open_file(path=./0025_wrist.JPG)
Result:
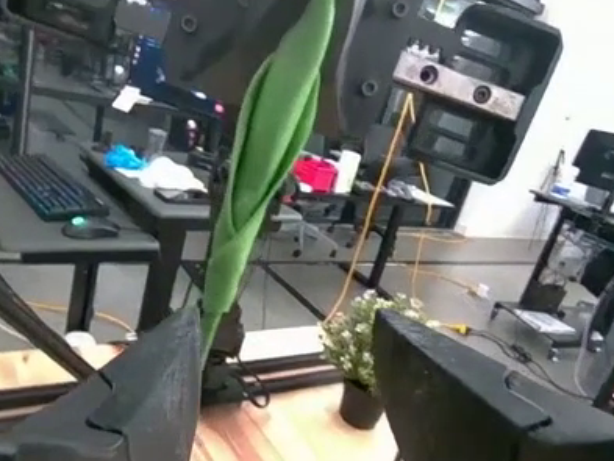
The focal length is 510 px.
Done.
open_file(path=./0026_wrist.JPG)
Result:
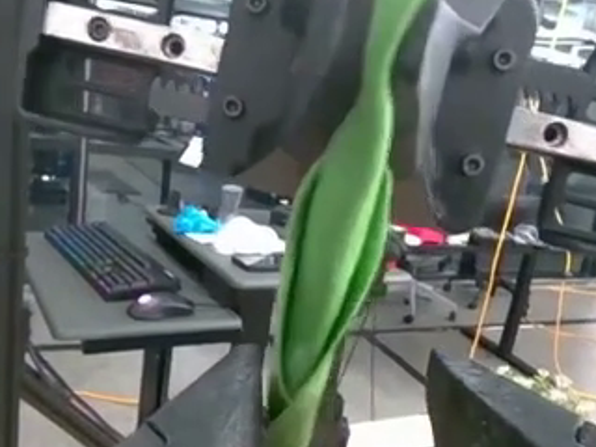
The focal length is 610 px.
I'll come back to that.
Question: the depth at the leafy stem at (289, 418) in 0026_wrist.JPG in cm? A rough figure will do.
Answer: Roughly 10 centimetres.

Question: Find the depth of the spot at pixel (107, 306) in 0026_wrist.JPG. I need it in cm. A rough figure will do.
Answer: Roughly 112 centimetres.

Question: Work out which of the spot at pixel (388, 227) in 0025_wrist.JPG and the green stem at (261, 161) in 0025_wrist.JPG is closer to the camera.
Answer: The green stem at (261, 161) in 0025_wrist.JPG.

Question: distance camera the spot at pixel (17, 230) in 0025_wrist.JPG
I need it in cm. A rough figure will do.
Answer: Roughly 100 centimetres.

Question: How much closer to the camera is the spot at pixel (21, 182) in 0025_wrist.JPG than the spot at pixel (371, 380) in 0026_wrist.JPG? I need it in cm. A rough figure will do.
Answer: 174 centimetres.

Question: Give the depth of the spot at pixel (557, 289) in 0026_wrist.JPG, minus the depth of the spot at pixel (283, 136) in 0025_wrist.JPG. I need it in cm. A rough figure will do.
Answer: 462 centimetres.

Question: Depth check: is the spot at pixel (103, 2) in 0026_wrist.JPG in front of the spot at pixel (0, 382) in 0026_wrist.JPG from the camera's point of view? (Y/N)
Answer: Y.

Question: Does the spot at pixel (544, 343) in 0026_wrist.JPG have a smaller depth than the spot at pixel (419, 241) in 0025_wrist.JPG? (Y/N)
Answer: Y.

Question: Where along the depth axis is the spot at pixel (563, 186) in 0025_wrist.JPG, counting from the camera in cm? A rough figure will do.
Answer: Roughly 350 centimetres.

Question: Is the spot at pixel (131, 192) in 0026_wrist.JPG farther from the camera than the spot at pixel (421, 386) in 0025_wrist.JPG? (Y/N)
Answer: Y.

